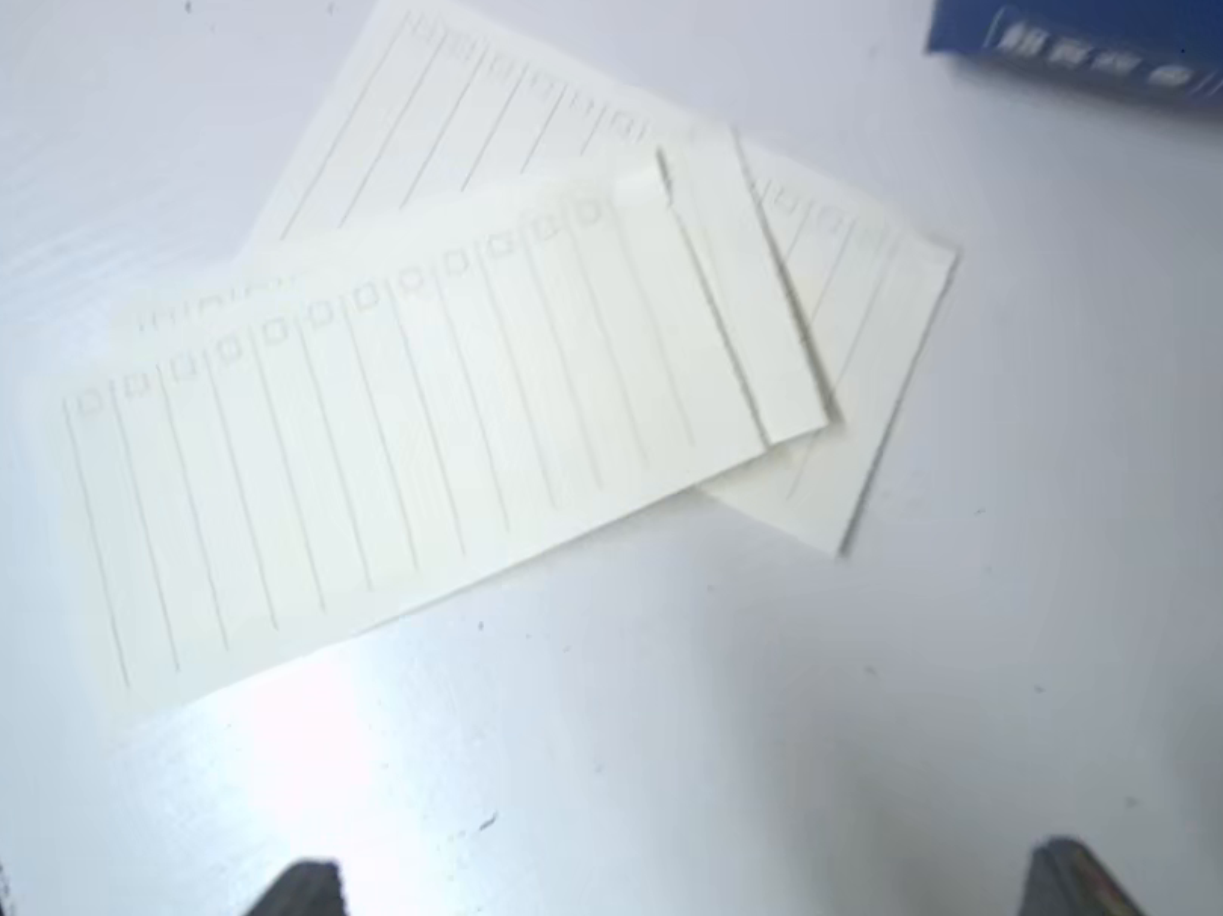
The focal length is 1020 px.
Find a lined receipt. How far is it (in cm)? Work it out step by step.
Position in the image: (404, 408)
Opposite edges: (68, 542), (703, 287)
Size in the image = √((703 − 68)² + (542 − 287)²) = 684 px
Real size ≈ 13.7 cm
Depth = focal length × real size ÷ size in the image = 1020 × 13.7 ÷ 684 = 20.4 cm
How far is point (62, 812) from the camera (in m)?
0.191
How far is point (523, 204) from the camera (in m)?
0.217
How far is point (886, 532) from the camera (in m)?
0.202
